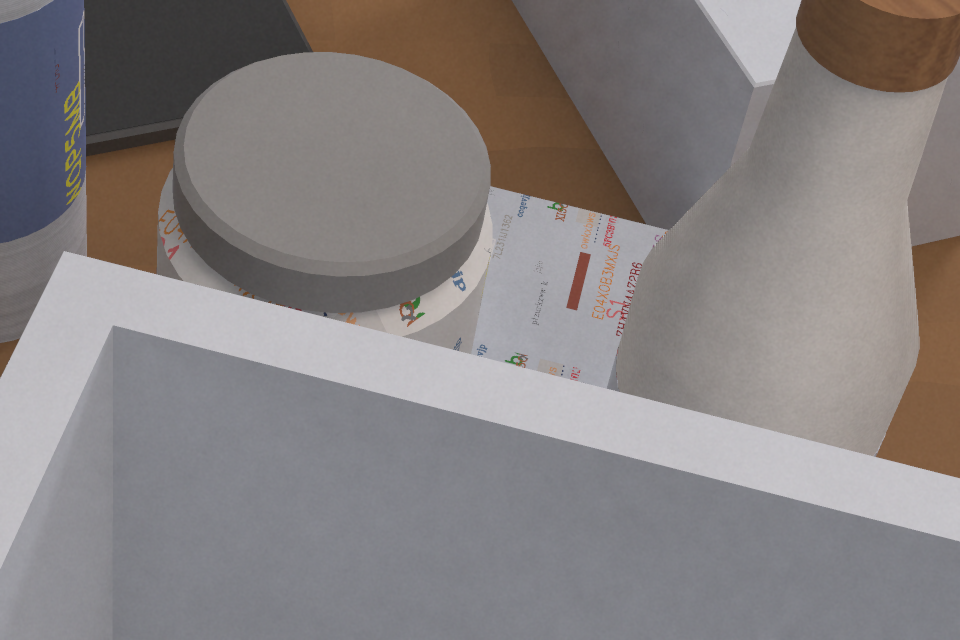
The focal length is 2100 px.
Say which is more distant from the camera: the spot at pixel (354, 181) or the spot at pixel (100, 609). spot at pixel (354, 181)
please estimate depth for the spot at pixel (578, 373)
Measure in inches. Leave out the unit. 22.1
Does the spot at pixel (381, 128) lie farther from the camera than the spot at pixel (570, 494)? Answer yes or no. yes
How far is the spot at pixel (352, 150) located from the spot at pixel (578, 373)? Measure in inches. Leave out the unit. 5.7
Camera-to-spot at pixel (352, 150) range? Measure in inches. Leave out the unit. 17.2
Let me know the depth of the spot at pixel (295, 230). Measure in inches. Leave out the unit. 16.5
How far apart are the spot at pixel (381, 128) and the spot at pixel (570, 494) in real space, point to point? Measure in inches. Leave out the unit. 6.0
